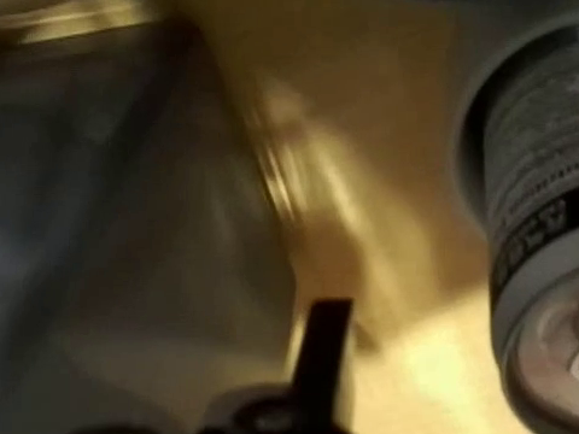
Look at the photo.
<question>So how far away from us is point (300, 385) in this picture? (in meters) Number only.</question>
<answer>0.127</answer>
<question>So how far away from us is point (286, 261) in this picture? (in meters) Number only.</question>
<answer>0.350</answer>
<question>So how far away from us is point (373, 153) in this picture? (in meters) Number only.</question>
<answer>0.321</answer>
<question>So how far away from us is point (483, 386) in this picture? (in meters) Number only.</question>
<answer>0.385</answer>
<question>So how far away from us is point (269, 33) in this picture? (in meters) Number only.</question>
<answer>0.299</answer>
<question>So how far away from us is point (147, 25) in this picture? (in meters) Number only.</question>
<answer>0.304</answer>
